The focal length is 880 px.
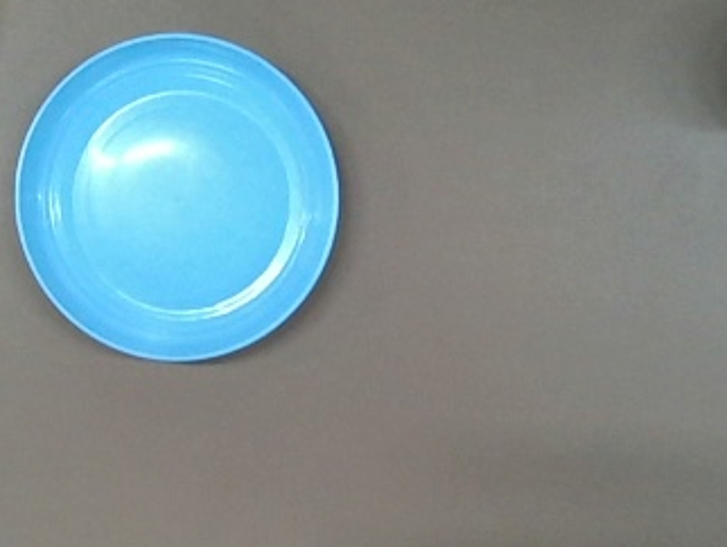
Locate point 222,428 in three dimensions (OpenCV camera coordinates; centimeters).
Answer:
(-9.2, 10.1, 55.8)

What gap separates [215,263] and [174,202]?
0.046 m

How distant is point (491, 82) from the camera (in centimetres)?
56.5

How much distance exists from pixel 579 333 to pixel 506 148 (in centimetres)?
12.6

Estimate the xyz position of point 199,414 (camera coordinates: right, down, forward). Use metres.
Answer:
(-0.107, 0.092, 0.557)

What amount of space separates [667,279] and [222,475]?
31.0cm

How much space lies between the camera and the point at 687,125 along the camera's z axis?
22.63 inches

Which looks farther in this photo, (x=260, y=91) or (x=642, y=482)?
(x=642, y=482)

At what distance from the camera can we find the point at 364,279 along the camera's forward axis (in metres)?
0.562

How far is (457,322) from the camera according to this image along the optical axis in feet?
1.863

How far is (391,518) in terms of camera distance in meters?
0.569

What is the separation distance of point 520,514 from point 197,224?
0.280 metres

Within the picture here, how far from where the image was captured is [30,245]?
1.722ft

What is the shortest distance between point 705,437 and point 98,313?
396mm

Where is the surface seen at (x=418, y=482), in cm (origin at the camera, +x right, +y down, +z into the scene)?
(3.5, 13.6, 56.9)

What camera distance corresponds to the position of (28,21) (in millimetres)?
540

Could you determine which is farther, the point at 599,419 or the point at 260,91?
the point at 599,419

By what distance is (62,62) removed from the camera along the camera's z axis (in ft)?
1.781

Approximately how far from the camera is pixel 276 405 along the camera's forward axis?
1.839 feet

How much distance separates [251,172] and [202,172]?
0.031m
